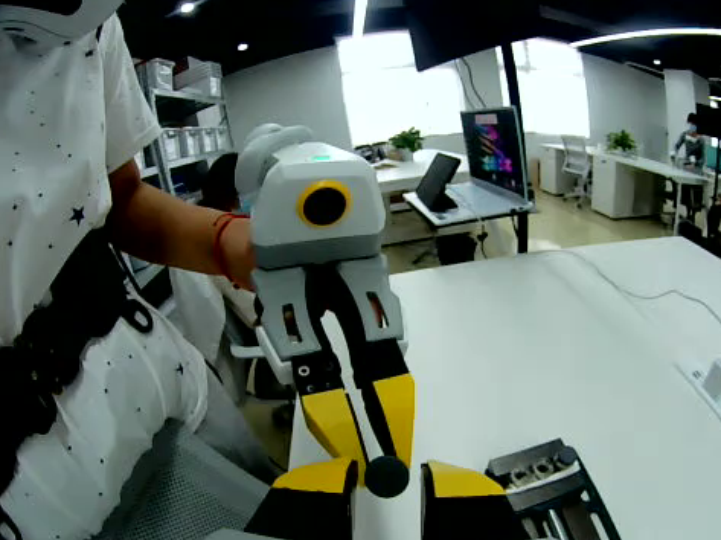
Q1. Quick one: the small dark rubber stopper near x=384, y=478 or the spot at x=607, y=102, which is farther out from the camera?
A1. For the spot at x=607, y=102 versus the small dark rubber stopper near x=384, y=478, the deeper object is the spot at x=607, y=102.

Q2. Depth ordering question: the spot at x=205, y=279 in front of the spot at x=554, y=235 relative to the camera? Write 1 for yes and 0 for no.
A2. 1

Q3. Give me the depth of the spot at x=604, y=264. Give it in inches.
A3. The distance between the lens and the spot at x=604, y=264 is 23.0 inches.

